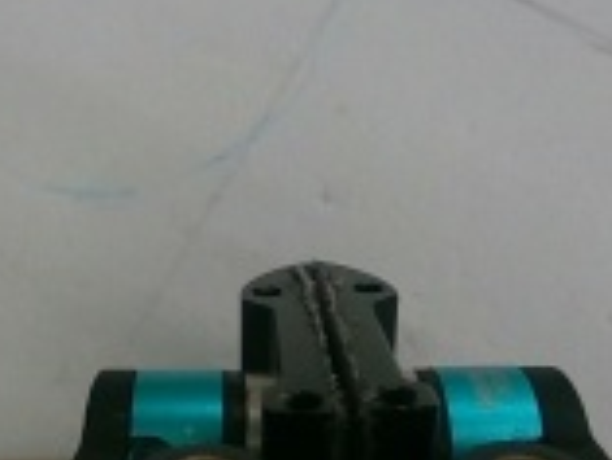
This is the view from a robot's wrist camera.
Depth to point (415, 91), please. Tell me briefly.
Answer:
Around 14.3 cm.
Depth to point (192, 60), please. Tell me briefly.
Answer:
Around 14.0 cm.
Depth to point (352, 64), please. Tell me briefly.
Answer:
Around 14.3 cm.
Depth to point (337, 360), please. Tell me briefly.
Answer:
Around 8.2 cm.
